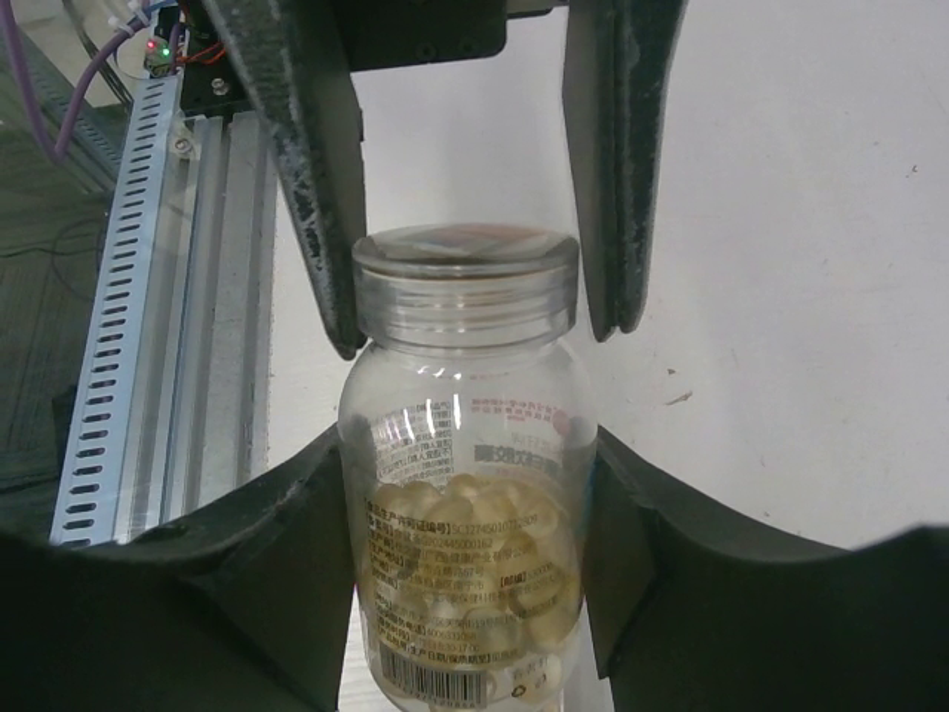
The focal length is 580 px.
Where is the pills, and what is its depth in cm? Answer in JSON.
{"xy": [458, 556], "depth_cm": 10.0}
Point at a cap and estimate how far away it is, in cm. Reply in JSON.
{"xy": [466, 273], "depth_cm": 9.0}
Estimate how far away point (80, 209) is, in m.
0.986
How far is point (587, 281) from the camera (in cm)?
11.4
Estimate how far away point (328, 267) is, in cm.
9.9
